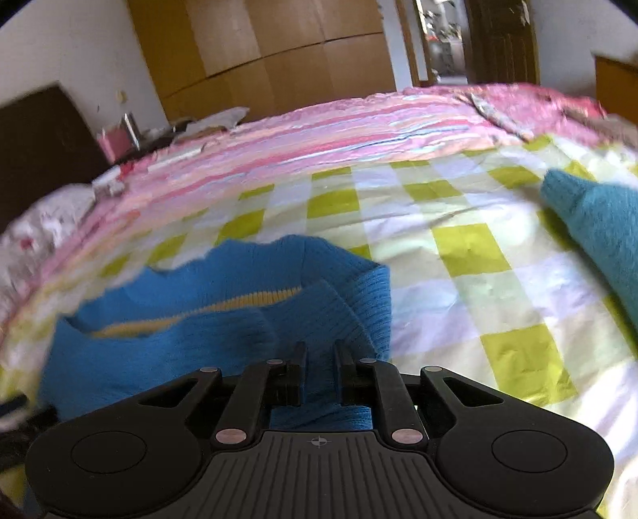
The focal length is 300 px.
The surface at (492,66) — depth? Give it in millimetres.

2017

Quick sanity check: the surface at (504,81) more than 1000 millimetres out from the camera? (yes/no)

Yes

how far is it the surface at (326,368) to the blue rib-knit sweater at (223,320)
Give it in millimetres.

89

Depth ordering question: the blue rib-knit sweater at (223,320) in front of the surface at (540,138) relative to the camera? (yes/no)

Yes

the depth at the surface at (326,368)? Give it in millimetres.

134

